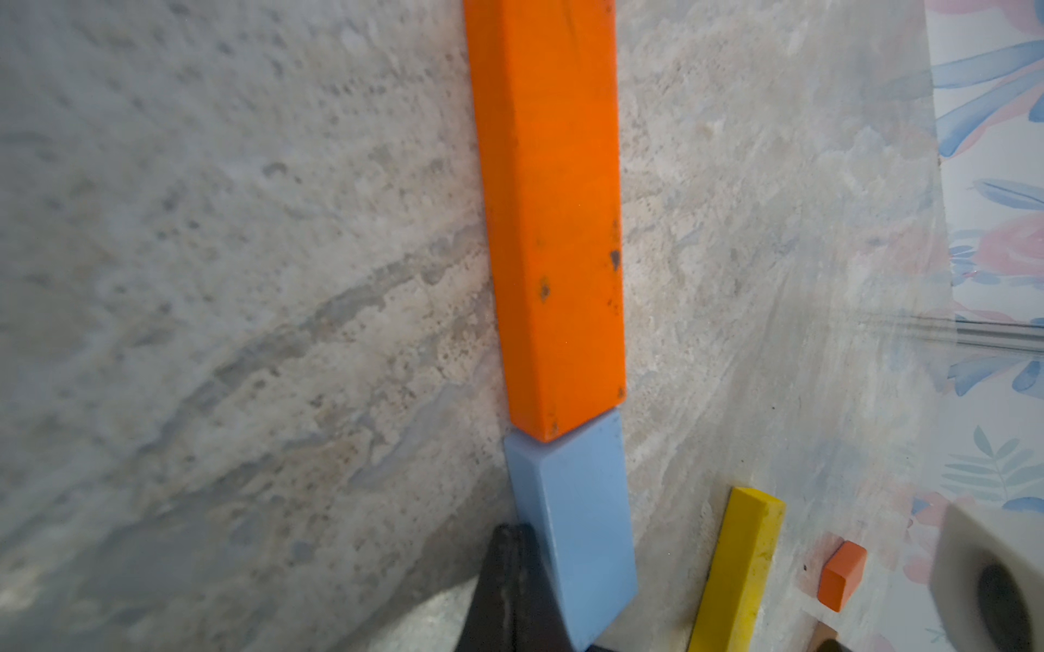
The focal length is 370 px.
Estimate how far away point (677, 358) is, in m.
0.13
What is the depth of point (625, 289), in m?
0.11
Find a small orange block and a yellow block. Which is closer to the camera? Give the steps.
Small orange block: pixel (842, 572), depth ≈ 29.0 cm
Yellow block: pixel (739, 571), depth ≈ 16.5 cm
Depths: 16.5 < 29.0
Answer: yellow block
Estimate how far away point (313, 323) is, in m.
0.07
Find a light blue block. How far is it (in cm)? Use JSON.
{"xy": [576, 519], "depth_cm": 9.1}
